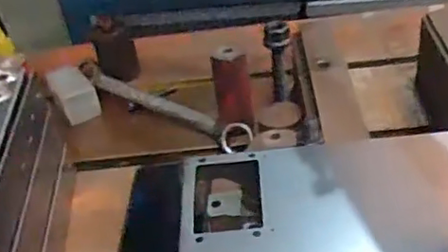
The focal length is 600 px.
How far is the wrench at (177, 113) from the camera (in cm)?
70.9
